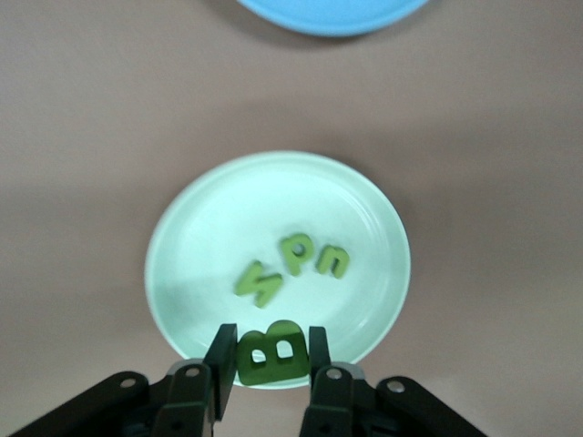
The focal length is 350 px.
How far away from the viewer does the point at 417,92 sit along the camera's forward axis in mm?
259

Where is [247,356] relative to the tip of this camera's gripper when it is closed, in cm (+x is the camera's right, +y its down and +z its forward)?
(-0.9, -0.7, -2.0)

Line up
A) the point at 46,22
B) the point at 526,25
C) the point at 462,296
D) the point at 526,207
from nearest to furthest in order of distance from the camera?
1. the point at 46,22
2. the point at 526,25
3. the point at 526,207
4. the point at 462,296

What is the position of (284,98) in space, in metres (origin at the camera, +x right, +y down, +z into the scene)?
(-0.007, -0.087, 0.248)

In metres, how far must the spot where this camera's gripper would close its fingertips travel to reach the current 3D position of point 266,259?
0.12

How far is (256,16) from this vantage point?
0.751 feet

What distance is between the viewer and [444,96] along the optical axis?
0.26 metres

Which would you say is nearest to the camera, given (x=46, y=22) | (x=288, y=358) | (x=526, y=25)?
(x=288, y=358)

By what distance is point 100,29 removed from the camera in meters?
0.22

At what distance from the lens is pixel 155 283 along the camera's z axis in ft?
0.83

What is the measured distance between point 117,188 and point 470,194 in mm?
277

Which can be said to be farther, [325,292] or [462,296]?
[462,296]

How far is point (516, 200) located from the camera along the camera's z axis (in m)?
0.30

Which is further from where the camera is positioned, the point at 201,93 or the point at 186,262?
the point at 186,262

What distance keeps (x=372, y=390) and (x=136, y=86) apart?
0.23 metres

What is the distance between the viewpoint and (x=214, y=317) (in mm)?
289

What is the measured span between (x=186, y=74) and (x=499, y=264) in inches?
11.99

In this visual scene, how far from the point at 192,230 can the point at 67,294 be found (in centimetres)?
11.4

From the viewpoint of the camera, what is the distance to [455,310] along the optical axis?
329 mm

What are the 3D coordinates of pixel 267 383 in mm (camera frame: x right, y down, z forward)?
(-11, 67, 146)

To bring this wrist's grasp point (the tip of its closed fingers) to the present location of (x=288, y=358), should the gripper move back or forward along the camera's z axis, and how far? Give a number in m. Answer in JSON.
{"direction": "back", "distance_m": 0.022}

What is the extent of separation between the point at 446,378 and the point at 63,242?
369mm

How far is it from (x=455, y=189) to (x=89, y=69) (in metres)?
0.28

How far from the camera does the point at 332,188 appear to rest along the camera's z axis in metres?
0.26

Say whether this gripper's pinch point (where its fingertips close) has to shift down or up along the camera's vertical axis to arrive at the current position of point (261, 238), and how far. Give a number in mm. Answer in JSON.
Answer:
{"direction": "up", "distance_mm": 49}

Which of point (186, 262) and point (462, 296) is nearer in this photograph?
point (186, 262)

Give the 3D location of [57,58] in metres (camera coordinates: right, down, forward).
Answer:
(-0.150, -0.104, 0.222)
